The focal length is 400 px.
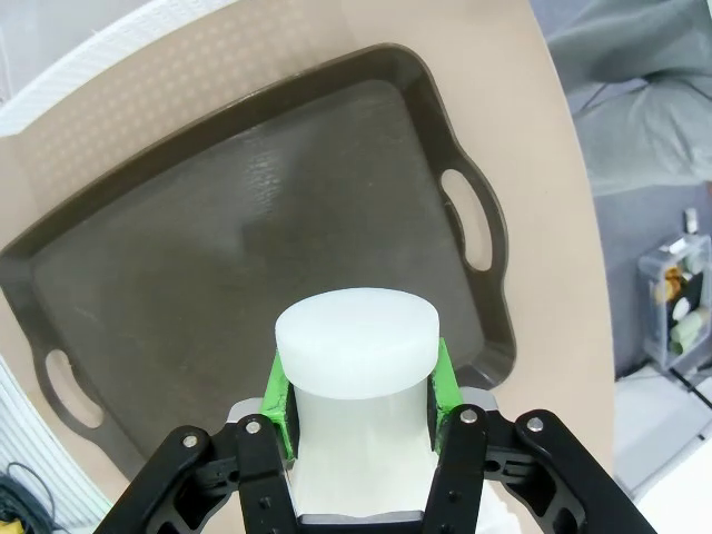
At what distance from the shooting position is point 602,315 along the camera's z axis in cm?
35.5

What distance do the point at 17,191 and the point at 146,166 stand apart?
146mm

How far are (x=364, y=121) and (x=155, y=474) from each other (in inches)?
10.23

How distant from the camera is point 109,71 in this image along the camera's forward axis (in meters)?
0.24

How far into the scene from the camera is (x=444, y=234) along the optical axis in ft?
1.01

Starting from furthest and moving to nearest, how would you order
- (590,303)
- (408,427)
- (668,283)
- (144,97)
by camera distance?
1. (668,283)
2. (590,303)
3. (144,97)
4. (408,427)

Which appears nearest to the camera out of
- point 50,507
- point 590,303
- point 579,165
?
point 579,165

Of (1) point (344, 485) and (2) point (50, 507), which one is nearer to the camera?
(1) point (344, 485)

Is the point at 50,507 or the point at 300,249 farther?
the point at 50,507

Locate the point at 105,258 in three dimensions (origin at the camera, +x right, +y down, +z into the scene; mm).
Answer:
(-203, -15, 282)

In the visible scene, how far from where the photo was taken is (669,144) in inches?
18.41

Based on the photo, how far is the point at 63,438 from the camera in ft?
1.09

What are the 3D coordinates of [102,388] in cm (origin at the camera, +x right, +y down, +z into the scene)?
(-23.7, 10.5, 31.5)

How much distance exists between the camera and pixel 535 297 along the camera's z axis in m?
0.34

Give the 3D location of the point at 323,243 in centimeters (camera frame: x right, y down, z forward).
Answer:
(-2.5, -2.5, 30.1)

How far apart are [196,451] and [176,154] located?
233 millimetres

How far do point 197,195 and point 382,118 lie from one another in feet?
0.48

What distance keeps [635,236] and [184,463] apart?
1727mm

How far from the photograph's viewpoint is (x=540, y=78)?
0.928 ft

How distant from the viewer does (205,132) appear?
0.26m

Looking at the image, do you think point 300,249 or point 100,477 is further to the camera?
point 100,477

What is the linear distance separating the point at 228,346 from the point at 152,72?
0.740 feet

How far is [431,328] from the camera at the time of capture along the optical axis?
116 mm
